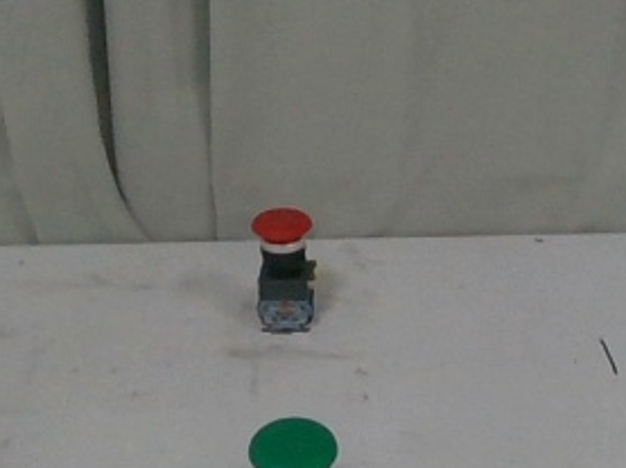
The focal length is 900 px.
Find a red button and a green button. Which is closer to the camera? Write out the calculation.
Red button: pixel (276, 227), depth ~ 57.1 cm
Green button: pixel (292, 448), depth ~ 38.5 cm
Depths: 38.5 < 57.1
Answer: green button
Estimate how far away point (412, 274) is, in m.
0.66
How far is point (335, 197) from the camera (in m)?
0.68
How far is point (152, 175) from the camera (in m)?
0.67
